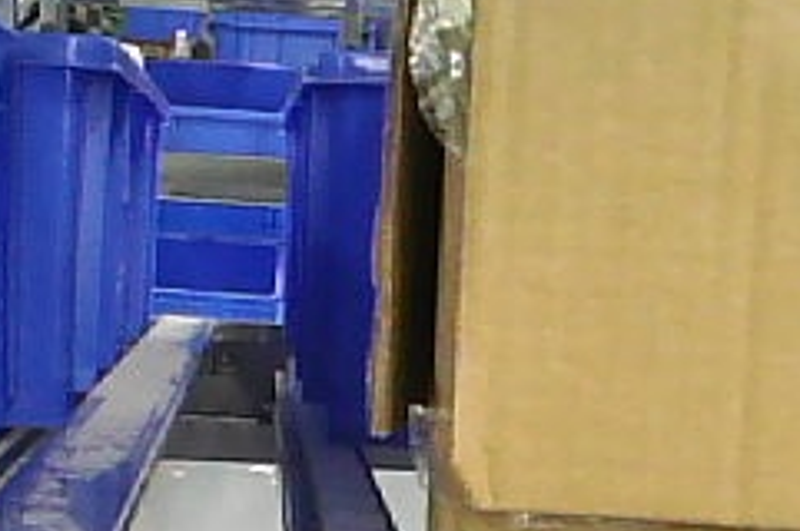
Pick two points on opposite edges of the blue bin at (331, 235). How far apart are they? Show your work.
Actual span: about 16.1 cm
Edges: (322, 408), (341, 54)
Apparent span = sqrt((341 - 322)^2 + (408 - 54)^2) = 355 px
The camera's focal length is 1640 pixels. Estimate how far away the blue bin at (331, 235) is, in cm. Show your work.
Depth = focal length * actual span / apparent span = 1640 * 16.1 / 355 = 74.4 cm
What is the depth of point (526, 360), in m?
0.378
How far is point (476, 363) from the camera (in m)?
0.379
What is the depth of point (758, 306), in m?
0.372
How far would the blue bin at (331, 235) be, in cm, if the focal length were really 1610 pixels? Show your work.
Depth = focal length * actual span / apparent span = 1610 * 16.1 / 355 = 73.0 cm
